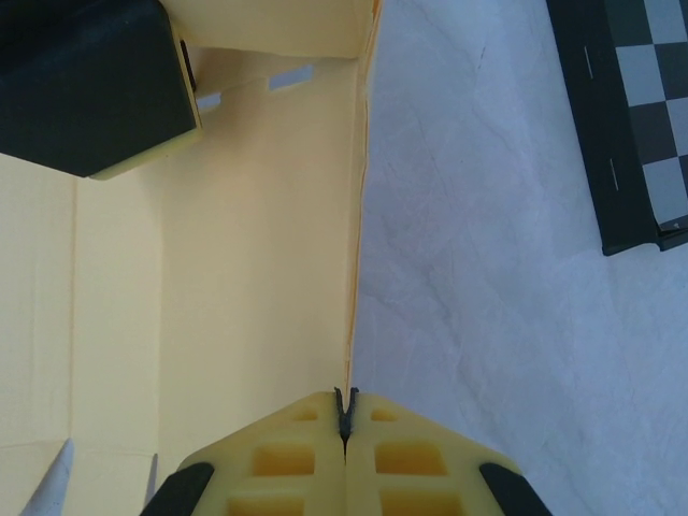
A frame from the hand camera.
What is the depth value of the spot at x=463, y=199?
272mm from the camera.
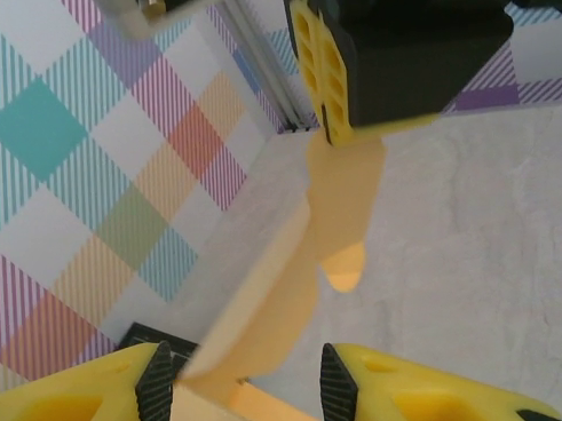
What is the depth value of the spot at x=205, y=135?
710mm from the camera.
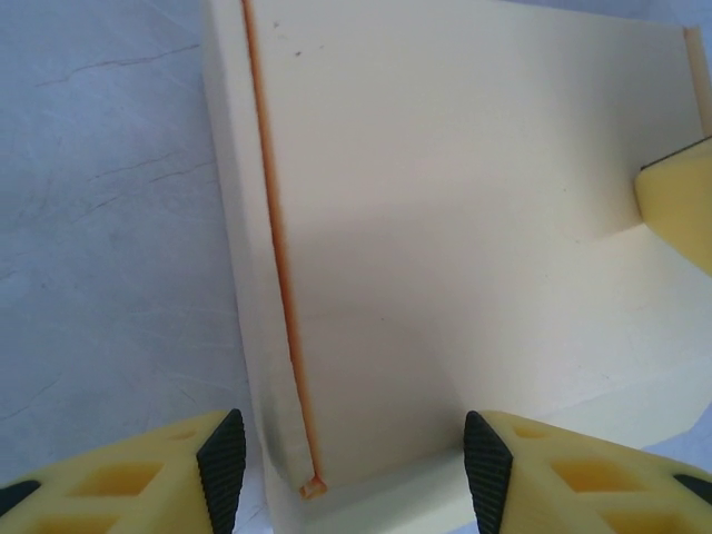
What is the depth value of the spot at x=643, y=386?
120mm from the camera.
